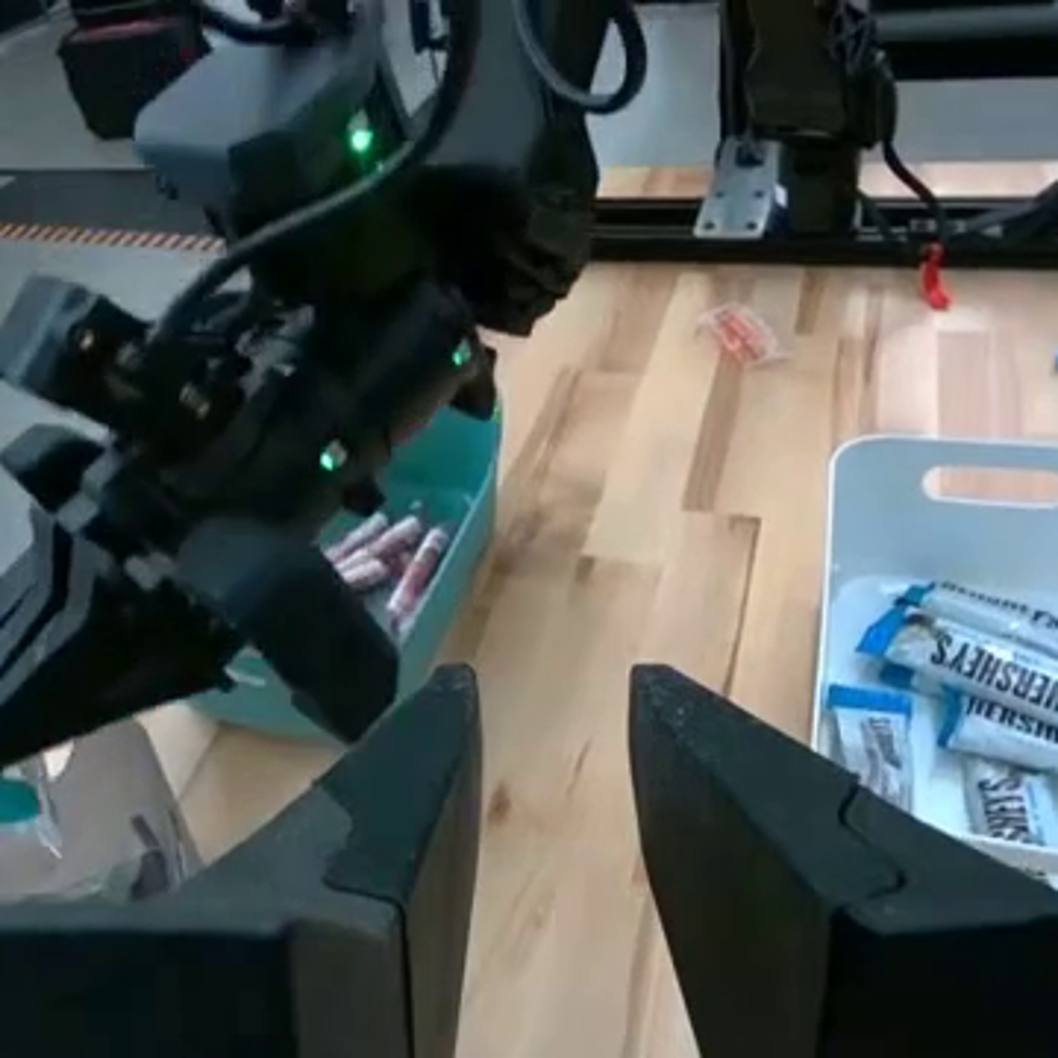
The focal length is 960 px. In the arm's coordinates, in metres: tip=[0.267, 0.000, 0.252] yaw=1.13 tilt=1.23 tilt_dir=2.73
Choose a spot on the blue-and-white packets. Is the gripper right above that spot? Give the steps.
Blue-and-white packets: pixel (1006, 700)
Where the gripper would land: below the image
Offset right in the image ≈ 0.179 m
Offset up in the image ≈ 0.174 m
Image right, in the arm's axes = (cos(yaw), sin(yaw)) = (cos(1.13), sin(1.13)) = (0.427, 0.904)
Image up, in the arm's axes = (-sin(yaw), cos(yaw)) = (-0.904, 0.427)
Move = offset right · image right + offset up · image up = 0.179 · (0.427, 0.904) + 0.174 · (-0.904, 0.427) = (-0.081, 0.236) m
Goal = tip + move = (0.267, 0.000) + (-0.081, 0.236) = (0.186, 0.236) m
Distance to move = √((-0.081)² + 0.236²) = 0.250 m
Lined up (within 0.02 m)? 0.250 ≥ 0.02, so no
